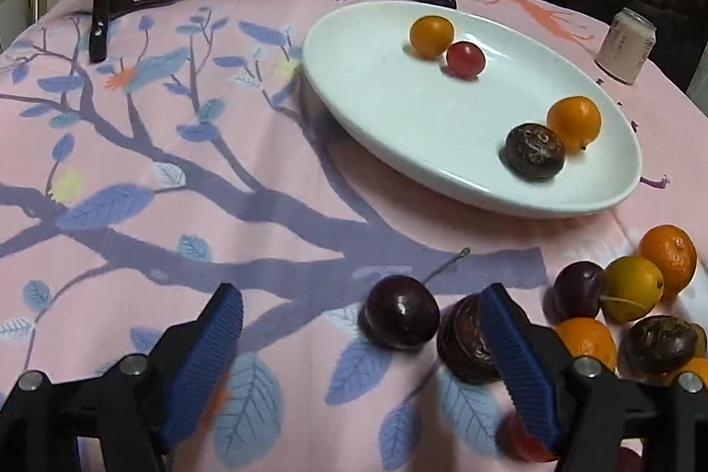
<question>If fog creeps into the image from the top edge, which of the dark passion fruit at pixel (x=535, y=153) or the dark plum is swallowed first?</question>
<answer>the dark passion fruit</answer>
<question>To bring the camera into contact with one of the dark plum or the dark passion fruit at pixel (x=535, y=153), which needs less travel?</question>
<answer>the dark plum</answer>
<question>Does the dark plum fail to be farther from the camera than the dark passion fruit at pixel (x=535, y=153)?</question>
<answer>yes</answer>
